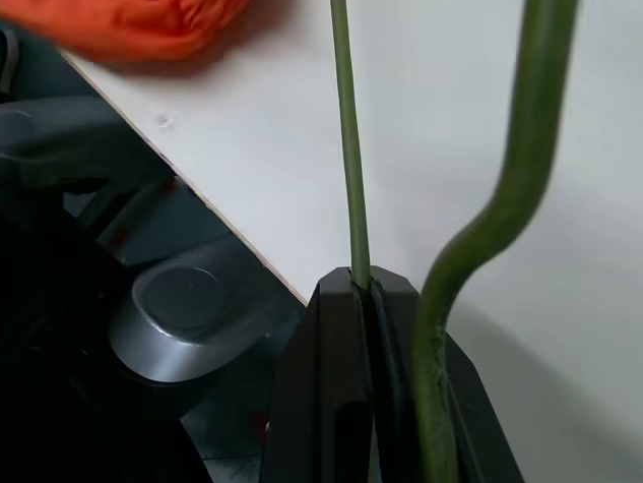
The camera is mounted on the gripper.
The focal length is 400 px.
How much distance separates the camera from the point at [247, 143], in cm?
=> ~15.4 cm
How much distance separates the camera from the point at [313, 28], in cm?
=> ~15.1 cm
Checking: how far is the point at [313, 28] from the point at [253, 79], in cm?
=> ~3.0 cm
